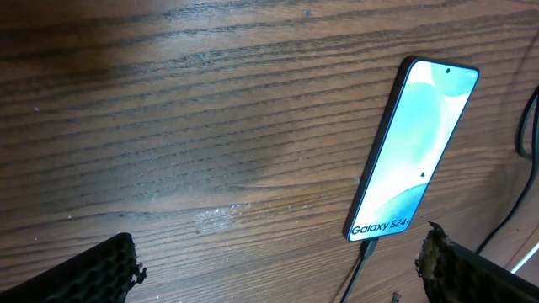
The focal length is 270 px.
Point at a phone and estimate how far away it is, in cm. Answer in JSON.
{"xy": [434, 83], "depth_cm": 19.0}
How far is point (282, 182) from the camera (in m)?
0.187
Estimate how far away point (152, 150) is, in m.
0.143
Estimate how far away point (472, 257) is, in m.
0.073
